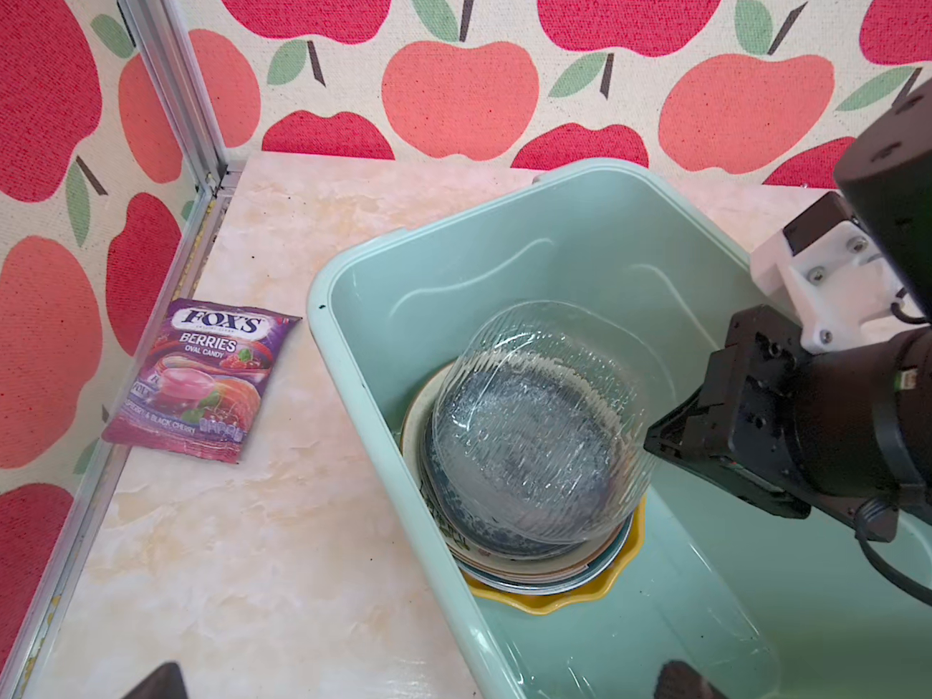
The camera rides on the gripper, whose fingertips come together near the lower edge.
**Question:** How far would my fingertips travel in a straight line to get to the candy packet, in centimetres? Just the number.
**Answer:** 38.8

